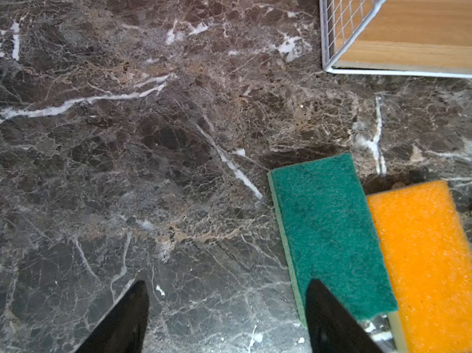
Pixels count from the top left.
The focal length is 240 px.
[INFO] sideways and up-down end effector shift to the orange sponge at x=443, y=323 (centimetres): right: 16.3; down: 9.8
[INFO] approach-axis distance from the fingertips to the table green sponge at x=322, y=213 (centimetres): 9.1
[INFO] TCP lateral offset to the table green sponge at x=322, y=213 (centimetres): right: 7.9
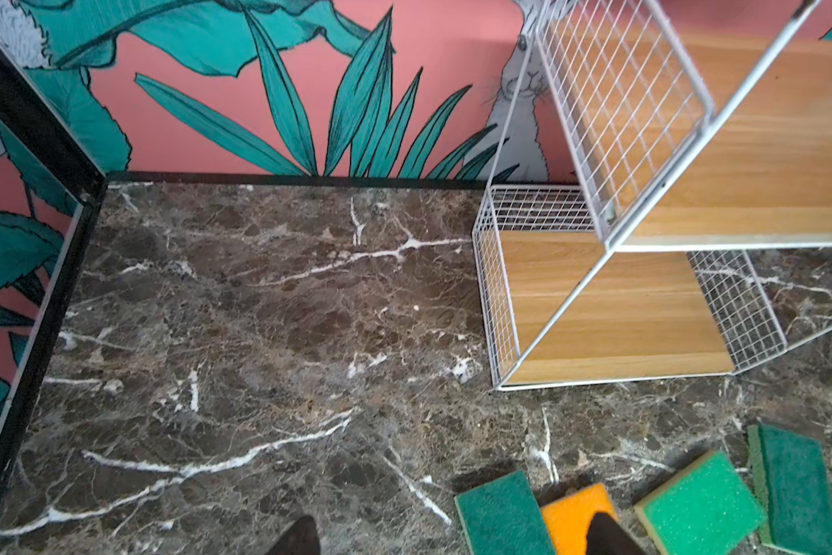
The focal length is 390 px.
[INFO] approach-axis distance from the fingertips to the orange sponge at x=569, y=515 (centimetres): 17.9
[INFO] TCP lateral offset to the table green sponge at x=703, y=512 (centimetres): right: 25.1
